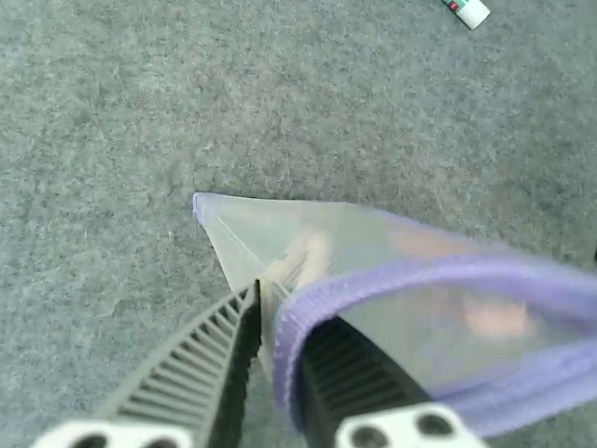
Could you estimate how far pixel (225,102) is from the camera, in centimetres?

Looks like 26.9 centimetres.

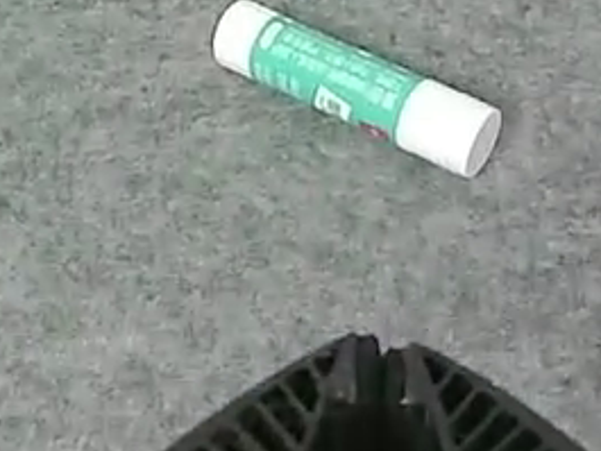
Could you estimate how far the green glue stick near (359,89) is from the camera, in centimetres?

Looks like 27.9 centimetres.

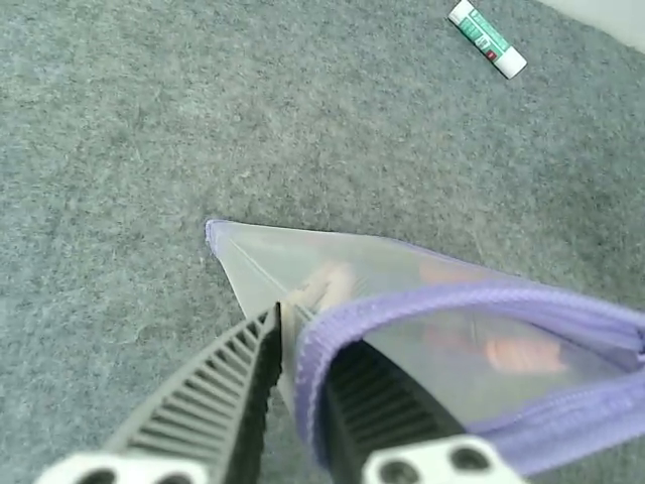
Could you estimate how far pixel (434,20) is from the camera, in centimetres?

Looks like 33.9 centimetres.

